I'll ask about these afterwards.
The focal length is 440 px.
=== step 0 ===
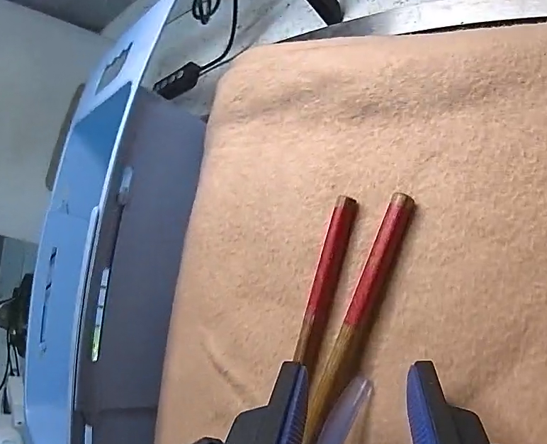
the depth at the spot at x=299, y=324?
About 16.6 centimetres.

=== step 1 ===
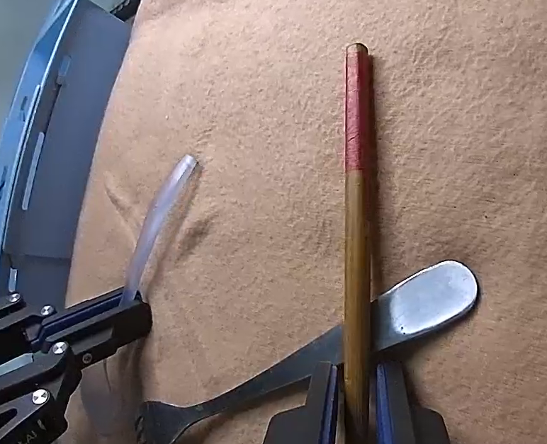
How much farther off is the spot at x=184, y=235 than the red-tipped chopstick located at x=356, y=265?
About 6.8 centimetres.

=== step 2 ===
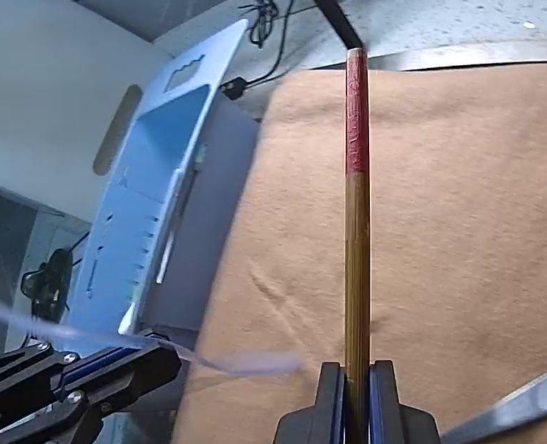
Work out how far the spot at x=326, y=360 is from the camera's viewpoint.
About 22.6 centimetres.

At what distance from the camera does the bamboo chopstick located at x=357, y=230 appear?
About 12.0 centimetres.

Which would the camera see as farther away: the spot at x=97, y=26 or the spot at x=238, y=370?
The spot at x=97, y=26.

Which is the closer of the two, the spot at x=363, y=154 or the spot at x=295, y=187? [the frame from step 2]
The spot at x=363, y=154.

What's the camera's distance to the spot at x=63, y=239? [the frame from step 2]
About 73.5 centimetres.

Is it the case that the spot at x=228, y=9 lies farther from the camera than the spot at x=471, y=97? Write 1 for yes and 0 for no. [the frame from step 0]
1

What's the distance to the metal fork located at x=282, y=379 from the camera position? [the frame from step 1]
About 13.7 centimetres.

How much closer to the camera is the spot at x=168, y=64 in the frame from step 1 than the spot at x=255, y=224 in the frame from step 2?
7.1 centimetres.

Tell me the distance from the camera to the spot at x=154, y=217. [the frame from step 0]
About 24.0 centimetres.

